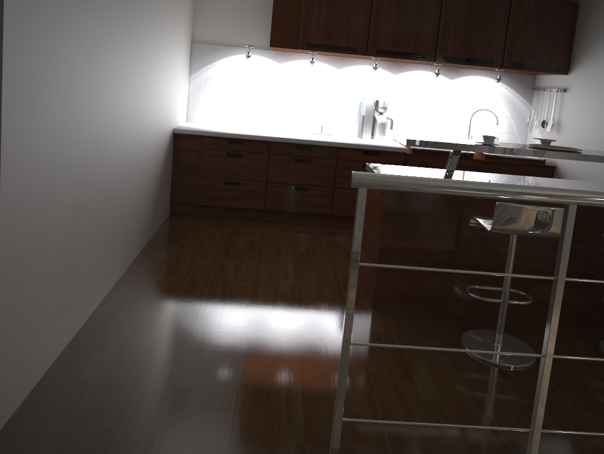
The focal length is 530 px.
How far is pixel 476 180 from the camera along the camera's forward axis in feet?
11.4

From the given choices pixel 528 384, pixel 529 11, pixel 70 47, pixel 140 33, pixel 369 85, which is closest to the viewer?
pixel 70 47

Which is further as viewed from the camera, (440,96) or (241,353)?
(440,96)

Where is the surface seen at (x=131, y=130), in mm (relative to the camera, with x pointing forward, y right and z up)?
(3295, -1070, 599)

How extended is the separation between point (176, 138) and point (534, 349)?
3.25m

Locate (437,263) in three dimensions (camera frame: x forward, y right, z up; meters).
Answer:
(3.30, 0.82, -0.22)

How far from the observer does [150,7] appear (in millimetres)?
3390

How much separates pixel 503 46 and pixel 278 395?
3.68m

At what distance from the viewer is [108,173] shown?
295cm

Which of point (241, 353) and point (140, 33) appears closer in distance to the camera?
point (241, 353)

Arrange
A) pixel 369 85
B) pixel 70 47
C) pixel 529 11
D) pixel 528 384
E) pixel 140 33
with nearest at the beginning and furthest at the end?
1. pixel 70 47
2. pixel 528 384
3. pixel 140 33
4. pixel 529 11
5. pixel 369 85

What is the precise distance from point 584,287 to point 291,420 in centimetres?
214

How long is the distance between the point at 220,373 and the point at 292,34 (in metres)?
3.05

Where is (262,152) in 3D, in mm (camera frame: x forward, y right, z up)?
(4753, -351, 663)

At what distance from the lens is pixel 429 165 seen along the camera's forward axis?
4.86m

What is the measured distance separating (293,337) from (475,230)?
126 centimetres

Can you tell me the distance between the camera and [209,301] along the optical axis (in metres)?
3.25

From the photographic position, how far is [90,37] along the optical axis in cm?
240

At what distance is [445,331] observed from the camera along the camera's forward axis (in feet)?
10.4

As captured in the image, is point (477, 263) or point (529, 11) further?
point (529, 11)

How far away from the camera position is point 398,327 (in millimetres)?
3158

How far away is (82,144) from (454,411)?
205cm

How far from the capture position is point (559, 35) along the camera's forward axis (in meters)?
4.56
